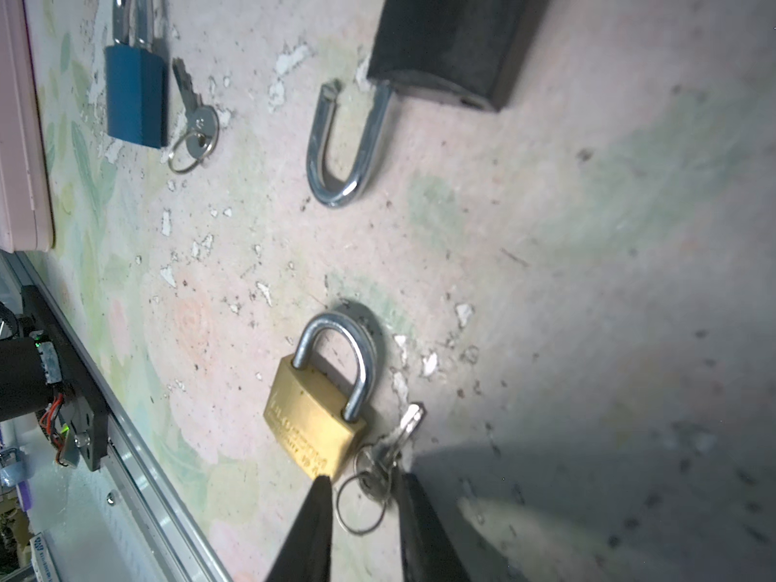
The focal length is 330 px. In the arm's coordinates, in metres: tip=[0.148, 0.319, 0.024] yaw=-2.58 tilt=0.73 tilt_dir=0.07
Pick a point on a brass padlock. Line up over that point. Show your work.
Brass padlock: at (316, 418)
Spot straight below the gripper: (375, 476)
Gap right in the picture ≈ -0.017 m
Gap up in the picture ≈ 0.016 m
Picture right, in the arm's axes = (cos(yaw), sin(yaw)) = (cos(-2.58), sin(-2.58)) = (-0.846, -0.533)
Picture up, in the arm's axes = (-sin(yaw), cos(yaw)) = (0.533, -0.846)
Move = gap right × picture right + gap up × picture up = -0.017 × (-0.846, -0.533) + 0.016 × (0.533, -0.846) = (0.023, -0.004) m
Goal = tip + move = (0.148, 0.319) + (0.023, -0.004) = (0.171, 0.315) m
Distance to move = √(0.023² + (-0.004)²) = 0.023 m
Already lined up (within 0.02 m)? 0.023 ≥ 0.02, so no
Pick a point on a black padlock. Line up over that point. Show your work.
Black padlock: at (442, 50)
Spot straight below the gripper: (375, 476)
Gap right in the picture ≈ 0.023 m
Gap up in the picture ≈ 0.100 m
Picture right, in the arm's axes = (cos(yaw), sin(yaw)) = (cos(-2.58), sin(-2.58)) = (-0.846, -0.533)
Picture up, in the arm's axes = (-sin(yaw), cos(yaw)) = (0.533, -0.846)
Move = gap right × picture right + gap up × picture up = 0.023 × (-0.846, -0.533) + 0.100 × (0.533, -0.846) = (0.034, -0.097) m
Goal = tip + move = (0.148, 0.319) + (0.034, -0.097) = (0.182, 0.222) m
Distance to move = √(0.034² + (-0.097)²) = 0.103 m
Already lined up (within 0.02 m)? 0.103 ≥ 0.02, so no
